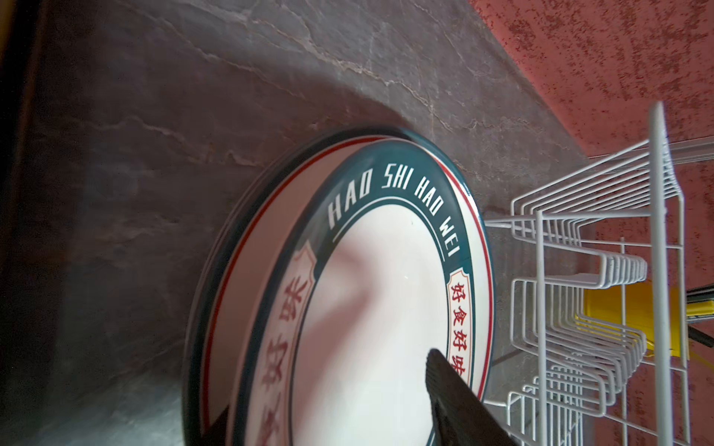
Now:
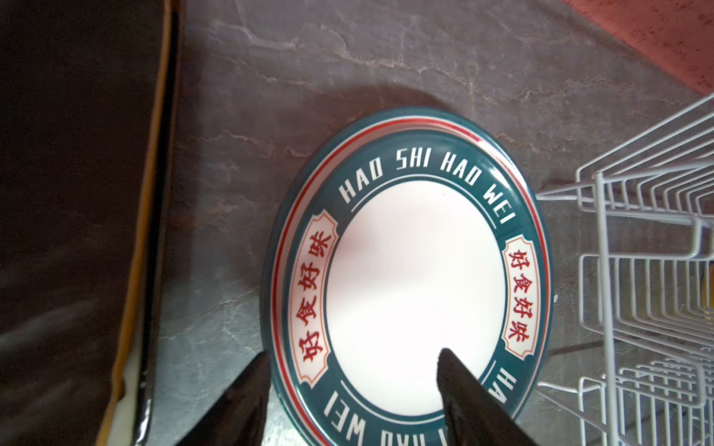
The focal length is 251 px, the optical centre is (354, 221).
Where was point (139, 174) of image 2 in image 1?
out of view
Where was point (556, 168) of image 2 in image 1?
[492, 196]
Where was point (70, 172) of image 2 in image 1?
out of view
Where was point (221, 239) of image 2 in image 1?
[117, 278]
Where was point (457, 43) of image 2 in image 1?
[421, 62]
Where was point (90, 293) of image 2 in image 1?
out of view
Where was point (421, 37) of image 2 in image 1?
[390, 47]
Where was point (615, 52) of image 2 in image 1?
[533, 99]
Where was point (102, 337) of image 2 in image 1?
out of view
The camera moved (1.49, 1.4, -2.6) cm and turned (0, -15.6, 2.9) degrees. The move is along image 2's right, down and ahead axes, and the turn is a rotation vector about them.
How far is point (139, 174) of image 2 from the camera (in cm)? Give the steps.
In image 1: out of view, so can't triangulate
Estimated depth ≈ 10.1 cm
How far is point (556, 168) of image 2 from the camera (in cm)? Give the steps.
In image 1: (492, 196)
Lens distortion: small
Without the rotation = (492, 196) rotated by (0, 15.6, -2.9) degrees = (598, 180)
Parallax in x = 598 - 556 = 42 px
Pixels from centre = 598 - 354 = 244 px
Depth = (focal length · move right - pixels from centre · move ahead) / parallax = (251 · 1.49 - 244 · (-2.6)) / 42 = (373.99 - (-634.4)) / 42 = 1008.39 / 42 = 24.0 cm
